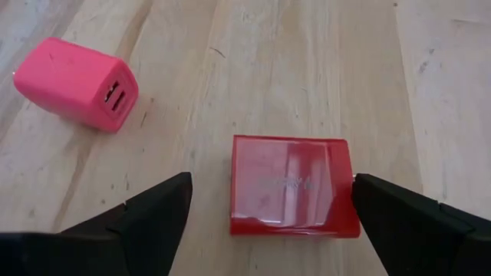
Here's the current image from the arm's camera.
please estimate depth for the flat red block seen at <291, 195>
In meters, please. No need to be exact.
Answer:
Close to 0.10 meters.
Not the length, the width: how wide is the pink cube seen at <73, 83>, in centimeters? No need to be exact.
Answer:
Somewhere near 3 centimeters.
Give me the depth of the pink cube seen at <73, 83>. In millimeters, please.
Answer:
Roughly 110 millimeters from the viewpoint.
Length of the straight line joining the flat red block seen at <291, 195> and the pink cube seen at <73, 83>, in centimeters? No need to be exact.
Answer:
It's about 11 centimeters.
